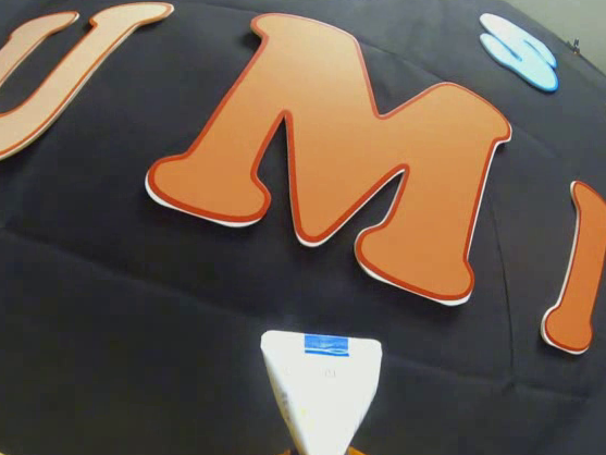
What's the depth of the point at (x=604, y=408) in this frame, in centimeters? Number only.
39.6
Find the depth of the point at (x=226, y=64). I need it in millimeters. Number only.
358
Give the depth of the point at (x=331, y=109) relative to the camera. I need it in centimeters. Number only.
36.9
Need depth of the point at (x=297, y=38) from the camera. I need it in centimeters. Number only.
38.4
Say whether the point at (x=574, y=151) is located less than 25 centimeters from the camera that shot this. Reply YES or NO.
NO
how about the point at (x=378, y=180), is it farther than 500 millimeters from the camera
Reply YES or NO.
NO
